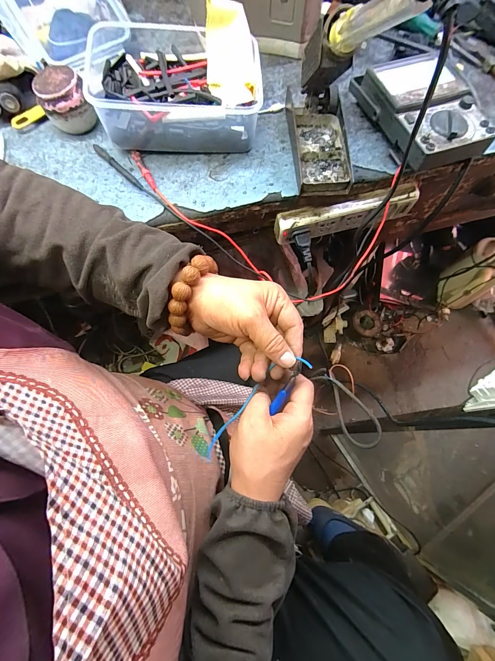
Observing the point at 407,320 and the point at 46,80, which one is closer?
the point at 46,80

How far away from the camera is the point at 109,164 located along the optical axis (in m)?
0.405

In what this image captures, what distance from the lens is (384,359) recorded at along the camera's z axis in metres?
1.146

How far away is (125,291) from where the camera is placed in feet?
1.007

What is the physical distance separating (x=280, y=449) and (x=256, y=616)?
0.136 metres

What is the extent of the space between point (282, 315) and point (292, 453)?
138 millimetres

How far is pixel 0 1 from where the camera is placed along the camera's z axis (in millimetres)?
429

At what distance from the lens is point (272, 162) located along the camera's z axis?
409mm

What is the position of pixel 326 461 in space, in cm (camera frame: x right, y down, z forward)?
(28.3, 46.2, 102.6)

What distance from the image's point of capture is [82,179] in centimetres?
40.1

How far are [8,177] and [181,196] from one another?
17.4cm

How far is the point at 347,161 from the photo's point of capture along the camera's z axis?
39.1cm

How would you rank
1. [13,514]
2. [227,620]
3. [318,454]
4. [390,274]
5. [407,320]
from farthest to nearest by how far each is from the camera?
[390,274] > [407,320] > [318,454] > [227,620] > [13,514]

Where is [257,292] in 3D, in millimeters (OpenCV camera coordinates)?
(12, -38, 305)

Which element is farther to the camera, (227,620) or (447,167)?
(447,167)

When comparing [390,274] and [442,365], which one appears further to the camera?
[390,274]

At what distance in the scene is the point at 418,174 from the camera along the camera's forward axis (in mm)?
419

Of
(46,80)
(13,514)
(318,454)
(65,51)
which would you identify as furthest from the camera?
(318,454)

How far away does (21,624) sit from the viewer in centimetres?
13.5

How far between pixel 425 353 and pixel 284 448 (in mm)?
1101

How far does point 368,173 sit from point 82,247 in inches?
14.51

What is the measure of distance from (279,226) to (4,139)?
0.387 meters

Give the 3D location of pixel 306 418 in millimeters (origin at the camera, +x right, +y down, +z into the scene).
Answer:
(61, 89, 298)
